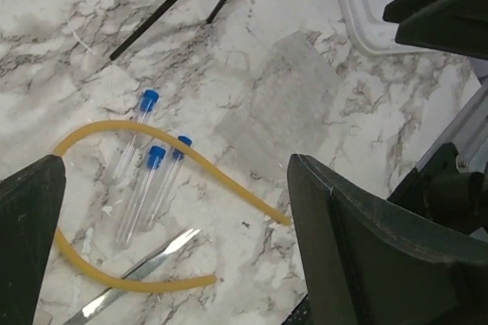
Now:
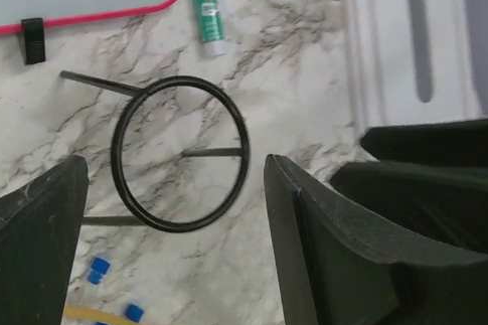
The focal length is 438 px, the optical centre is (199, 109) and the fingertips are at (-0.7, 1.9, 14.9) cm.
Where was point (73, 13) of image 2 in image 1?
out of view
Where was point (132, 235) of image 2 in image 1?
[173, 80]
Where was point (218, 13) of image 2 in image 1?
out of view
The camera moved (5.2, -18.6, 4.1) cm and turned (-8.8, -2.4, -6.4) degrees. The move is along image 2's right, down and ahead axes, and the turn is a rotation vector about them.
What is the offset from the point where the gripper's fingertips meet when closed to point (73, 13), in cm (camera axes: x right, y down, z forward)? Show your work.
Match in image 1: out of view, so can't triangulate
Depth by eye ≈ 29.2 cm
Right of the camera = (x - centre x) · depth / focal length = (73 - 199) · 29.2 / 438 = -8.4 cm
Down from the camera = (y - centre y) · depth / focal length = (13 - 109) · 29.2 / 438 = -6.4 cm
From the fingertips = (right, down, depth) - fingertips = (-8.4, -6.4, 29.2) - (-0.7, 1.9, 14.9) = (-7.7, -8.3, 14.3) cm
Between the fingers? no
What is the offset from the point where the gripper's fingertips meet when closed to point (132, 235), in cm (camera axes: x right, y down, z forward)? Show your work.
Match in image 1: (173, 80)
Lens distortion: small
Corrected for the turn = (173, 80) rotated by (8.8, 2.4, 6.4) degrees = (198, 10)
Shift in y = 10 - 235 = -225 px
Pixels from centre = 10 - 109 = -99 px
Depth = (focal length · move down - pixels from centre · move ahead) / shift = (438 · (-18.6) - (-99) · 4.1) / (-225) = (-8146.8 - (-405.9)) / (-225) = -7740.9 / (-225) = 34.4 cm
Right of the camera = (x - centre x) · depth / focal length = (132 - 199) · 34.4 / 438 = -5.3 cm
Down from the camera = (y - centre y) · depth / focal length = (235 - 109) · 34.4 / 438 = 9.9 cm
From the fingertips = (right, down, depth) - fingertips = (-5.3, 9.9, 34.4) - (-0.7, 1.9, 14.9) = (-4.6, 8.0, 19.5) cm
Between the fingers? no
